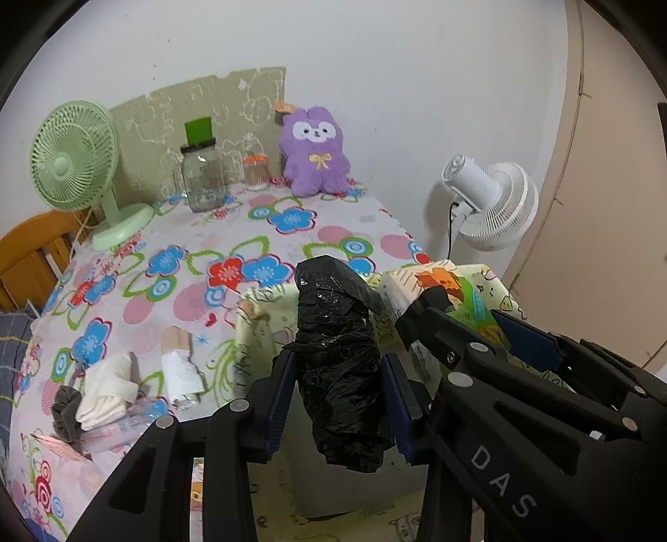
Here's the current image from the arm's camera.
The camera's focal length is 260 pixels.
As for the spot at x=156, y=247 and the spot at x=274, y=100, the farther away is the spot at x=274, y=100.
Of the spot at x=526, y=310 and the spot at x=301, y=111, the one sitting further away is the spot at x=526, y=310.
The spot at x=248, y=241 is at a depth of 37 centimetres.
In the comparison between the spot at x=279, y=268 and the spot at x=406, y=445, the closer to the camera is the spot at x=406, y=445.
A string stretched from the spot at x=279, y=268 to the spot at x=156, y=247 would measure 24 centimetres.
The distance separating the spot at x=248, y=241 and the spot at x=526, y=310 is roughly 125 centimetres.
